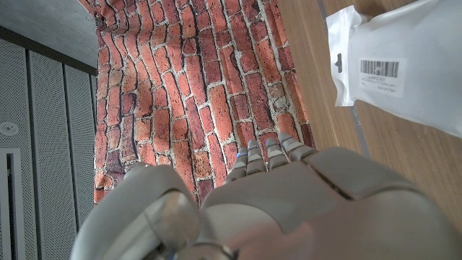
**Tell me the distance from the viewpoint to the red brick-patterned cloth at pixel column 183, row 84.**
Approx. 642 millimeters.

